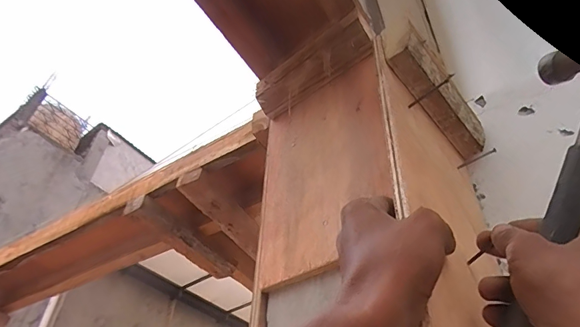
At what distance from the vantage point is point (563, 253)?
0.735 feet

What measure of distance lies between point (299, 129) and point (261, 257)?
0.607ft

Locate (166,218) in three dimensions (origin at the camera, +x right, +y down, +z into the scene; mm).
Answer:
(-262, 117, 854)

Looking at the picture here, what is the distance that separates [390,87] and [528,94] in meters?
0.243

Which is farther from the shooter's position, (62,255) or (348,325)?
(62,255)

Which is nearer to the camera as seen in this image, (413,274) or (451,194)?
(413,274)

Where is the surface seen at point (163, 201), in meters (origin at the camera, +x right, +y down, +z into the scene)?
(-0.265, 0.078, 0.839)

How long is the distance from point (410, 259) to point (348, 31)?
0.379 meters

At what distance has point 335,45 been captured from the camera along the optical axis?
21.28 inches

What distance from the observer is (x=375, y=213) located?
0.868 ft

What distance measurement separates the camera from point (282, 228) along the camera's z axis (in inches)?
17.50

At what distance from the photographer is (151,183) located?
856 mm

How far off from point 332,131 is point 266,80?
0.569 feet

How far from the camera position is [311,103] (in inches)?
21.72

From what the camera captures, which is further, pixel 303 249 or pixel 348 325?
pixel 303 249

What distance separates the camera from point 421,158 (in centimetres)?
36.1

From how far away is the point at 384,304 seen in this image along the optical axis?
8.17 inches

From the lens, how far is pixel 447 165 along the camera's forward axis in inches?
16.50

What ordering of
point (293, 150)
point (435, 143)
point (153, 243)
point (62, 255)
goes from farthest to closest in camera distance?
point (62, 255) > point (153, 243) > point (293, 150) > point (435, 143)

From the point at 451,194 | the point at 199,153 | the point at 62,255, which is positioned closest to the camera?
the point at 451,194

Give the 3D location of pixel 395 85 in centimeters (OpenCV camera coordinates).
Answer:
(10.8, -8.0, 41.2)

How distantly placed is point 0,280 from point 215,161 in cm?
94.6

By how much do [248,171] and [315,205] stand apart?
381 mm
